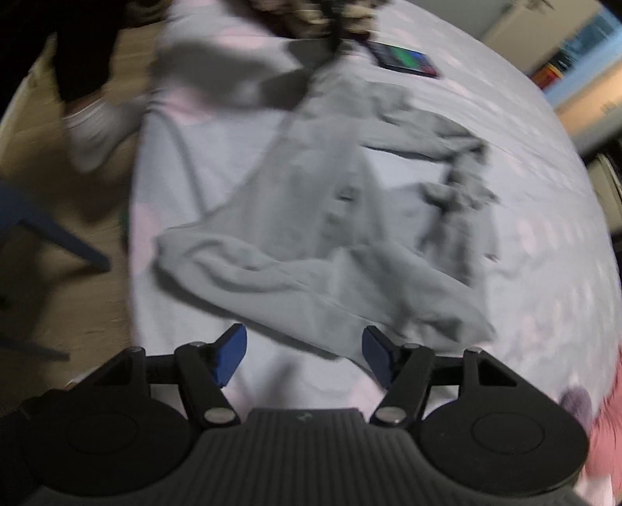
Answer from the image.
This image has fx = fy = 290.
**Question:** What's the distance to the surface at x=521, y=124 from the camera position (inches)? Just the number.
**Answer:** 26.9

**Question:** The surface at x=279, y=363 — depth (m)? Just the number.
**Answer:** 0.246

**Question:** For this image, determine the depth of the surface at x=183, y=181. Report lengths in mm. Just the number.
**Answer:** 262

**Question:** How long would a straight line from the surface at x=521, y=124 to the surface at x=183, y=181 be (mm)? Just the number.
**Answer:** 1003

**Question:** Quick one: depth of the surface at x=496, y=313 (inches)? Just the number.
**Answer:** 14.9

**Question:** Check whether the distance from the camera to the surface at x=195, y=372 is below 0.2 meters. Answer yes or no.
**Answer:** Yes

